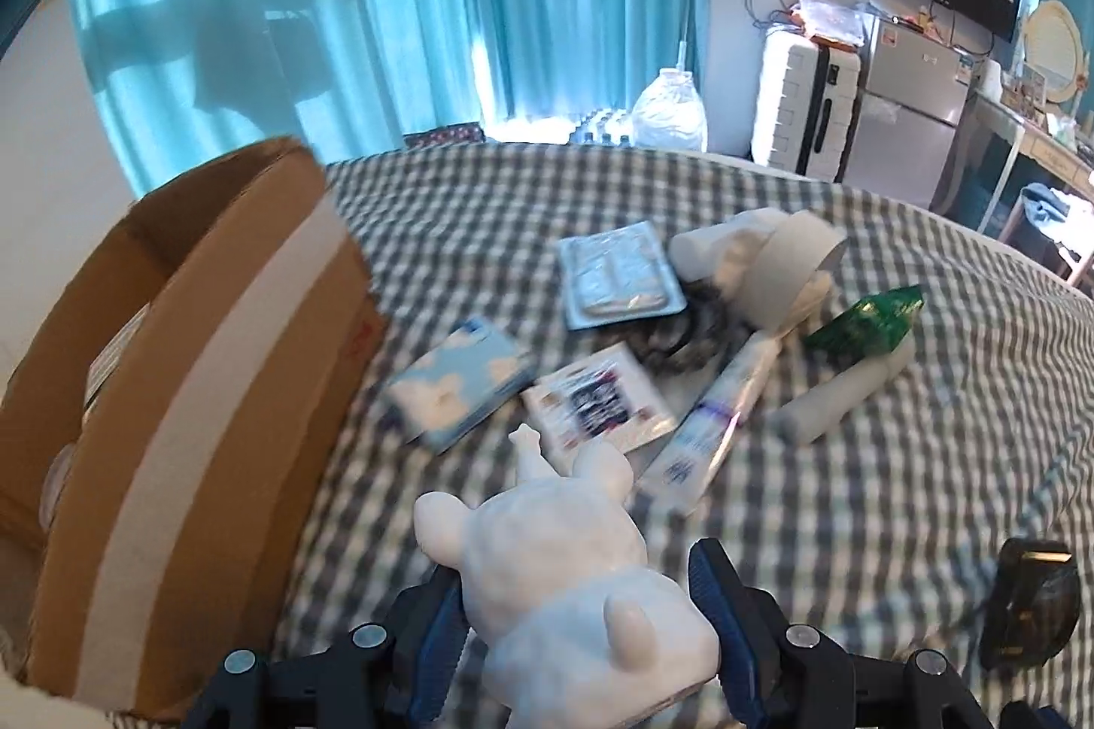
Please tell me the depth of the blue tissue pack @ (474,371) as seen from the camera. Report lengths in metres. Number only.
0.245
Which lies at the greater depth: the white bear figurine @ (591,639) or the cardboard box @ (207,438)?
cardboard box
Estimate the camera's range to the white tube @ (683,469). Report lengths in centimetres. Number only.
22.7
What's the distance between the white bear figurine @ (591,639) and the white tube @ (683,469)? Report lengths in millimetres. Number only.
163
